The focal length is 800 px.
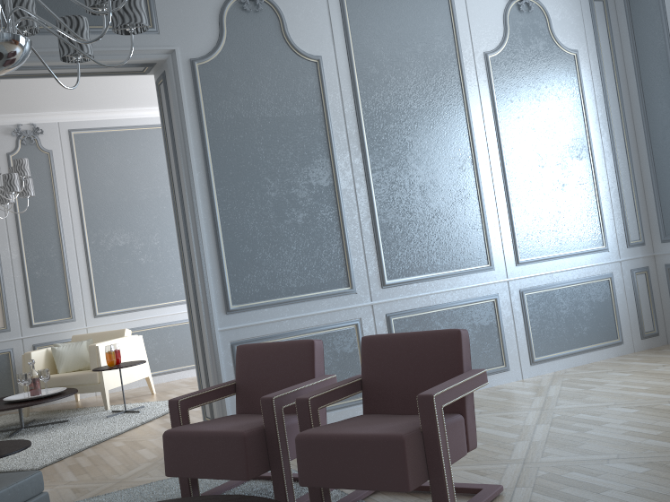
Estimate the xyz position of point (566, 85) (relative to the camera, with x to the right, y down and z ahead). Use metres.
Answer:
(1.62, -1.16, 5.62)

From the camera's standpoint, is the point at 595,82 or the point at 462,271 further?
the point at 595,82

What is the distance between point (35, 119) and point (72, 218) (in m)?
1.00

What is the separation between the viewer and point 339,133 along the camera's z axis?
4.80m

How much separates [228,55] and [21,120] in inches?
148

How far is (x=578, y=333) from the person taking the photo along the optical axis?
5.50m

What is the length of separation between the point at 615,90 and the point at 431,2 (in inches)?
63.5

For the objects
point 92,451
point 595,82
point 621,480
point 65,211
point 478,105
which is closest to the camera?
point 621,480

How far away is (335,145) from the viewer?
479 cm

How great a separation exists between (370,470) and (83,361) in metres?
4.89

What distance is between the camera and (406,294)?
4.92m

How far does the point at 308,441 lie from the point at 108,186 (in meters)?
5.59

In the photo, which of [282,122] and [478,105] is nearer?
[282,122]

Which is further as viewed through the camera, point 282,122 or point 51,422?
point 51,422

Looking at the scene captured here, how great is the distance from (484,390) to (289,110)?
7.00ft

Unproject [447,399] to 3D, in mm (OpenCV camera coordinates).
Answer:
(378, 501, 2698)

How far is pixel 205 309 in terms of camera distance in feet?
14.3

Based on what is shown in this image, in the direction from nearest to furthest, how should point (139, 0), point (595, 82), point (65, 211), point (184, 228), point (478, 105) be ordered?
point (139, 0)
point (184, 228)
point (478, 105)
point (595, 82)
point (65, 211)

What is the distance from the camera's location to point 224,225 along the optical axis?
444cm

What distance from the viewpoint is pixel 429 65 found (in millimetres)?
5126

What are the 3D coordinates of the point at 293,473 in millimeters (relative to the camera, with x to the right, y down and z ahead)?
(-185, 996, 3555)

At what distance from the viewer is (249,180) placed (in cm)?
453

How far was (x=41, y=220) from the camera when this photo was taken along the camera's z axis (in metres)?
7.46
